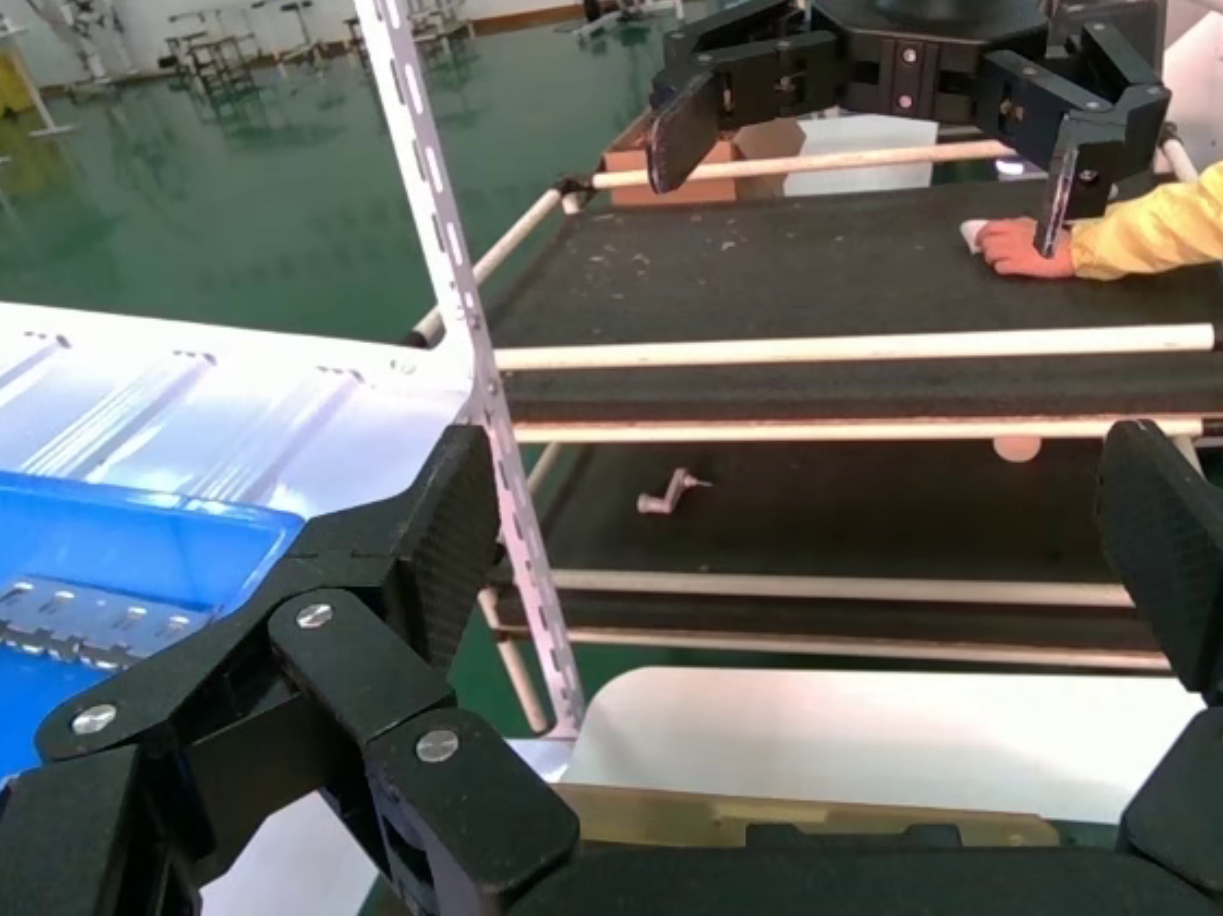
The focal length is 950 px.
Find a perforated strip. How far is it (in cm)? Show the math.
Location: (83, 618)
Edges: (80, 665), (95, 587)
Apparent size = √((95 − 80)² + (665 − 587)²) = 79 px
True size ≈ 4.0 cm
Distance from the camera = focal length × true size ÷ apparent size = 950 × 4.0 ÷ 79 = 48.1 cm
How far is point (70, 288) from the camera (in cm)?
399.2
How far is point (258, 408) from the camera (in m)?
0.674
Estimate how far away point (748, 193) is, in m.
1.863
